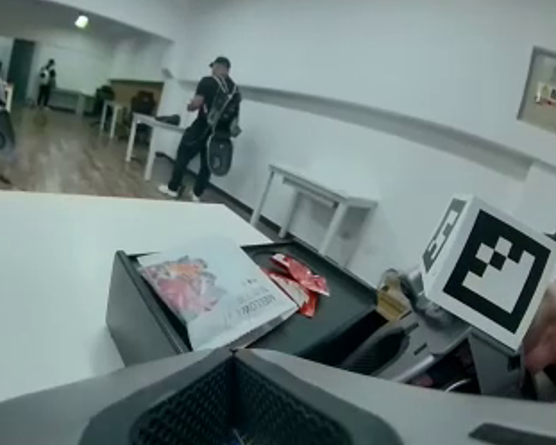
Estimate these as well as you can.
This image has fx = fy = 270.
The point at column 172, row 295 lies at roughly 16.6 cm from the camera.
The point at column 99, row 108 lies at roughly 461.3 cm from the camera.
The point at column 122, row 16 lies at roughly 300.8 cm from the camera.
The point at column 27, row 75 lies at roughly 331.0 cm from the camera.
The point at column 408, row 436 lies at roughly 5.0 cm from the camera.
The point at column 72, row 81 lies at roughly 398.1 cm from the camera.
